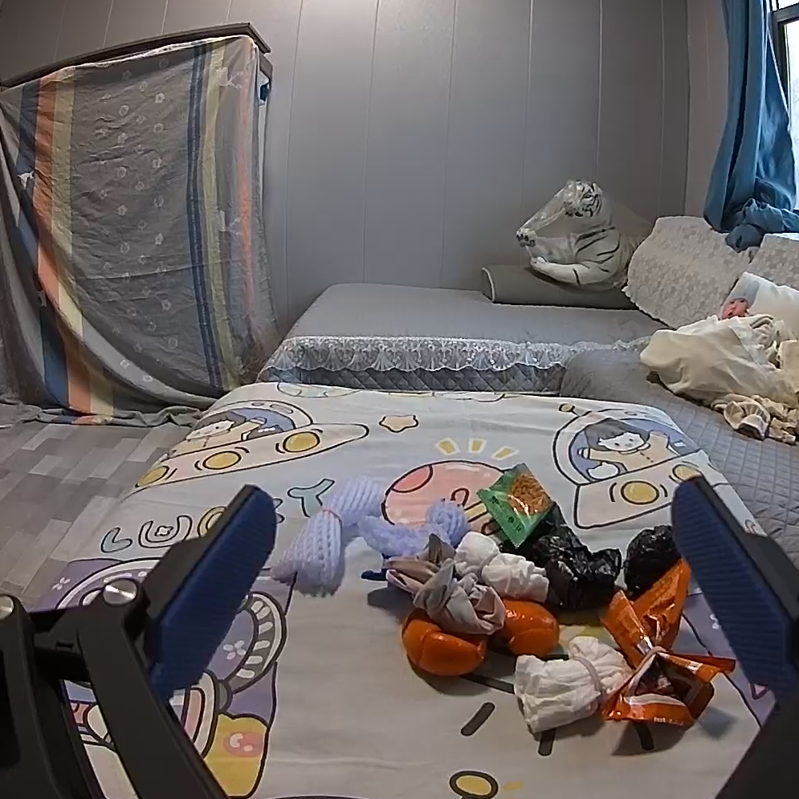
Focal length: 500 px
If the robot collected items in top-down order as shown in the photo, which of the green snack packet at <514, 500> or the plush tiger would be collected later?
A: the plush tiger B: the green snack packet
B

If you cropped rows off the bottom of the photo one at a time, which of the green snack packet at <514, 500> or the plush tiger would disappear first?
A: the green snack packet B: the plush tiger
A

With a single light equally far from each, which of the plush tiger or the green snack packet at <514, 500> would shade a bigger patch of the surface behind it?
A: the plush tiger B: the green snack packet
A

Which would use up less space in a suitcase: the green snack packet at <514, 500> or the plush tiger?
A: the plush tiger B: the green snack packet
B

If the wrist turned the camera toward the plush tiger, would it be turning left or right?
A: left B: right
B

